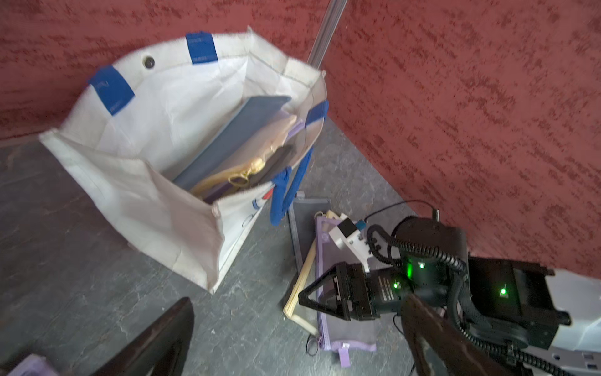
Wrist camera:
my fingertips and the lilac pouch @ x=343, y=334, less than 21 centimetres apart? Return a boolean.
False
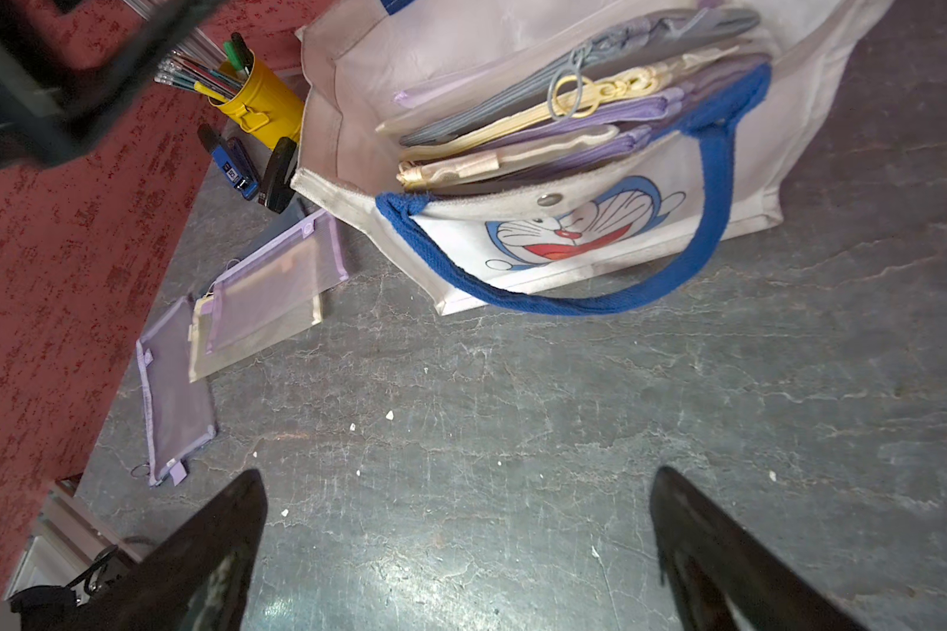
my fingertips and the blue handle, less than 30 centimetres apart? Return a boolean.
True
